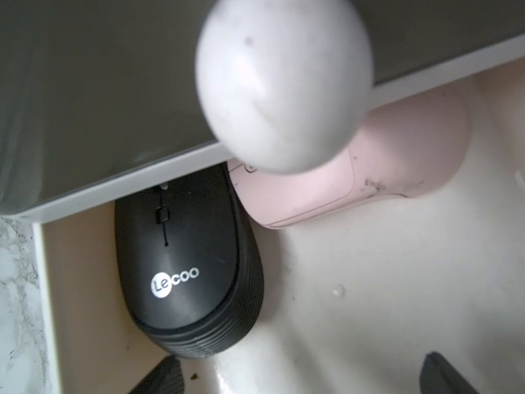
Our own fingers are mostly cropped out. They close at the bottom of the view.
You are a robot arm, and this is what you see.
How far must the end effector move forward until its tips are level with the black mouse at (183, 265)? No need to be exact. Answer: 5 cm
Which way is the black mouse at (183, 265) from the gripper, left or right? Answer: left
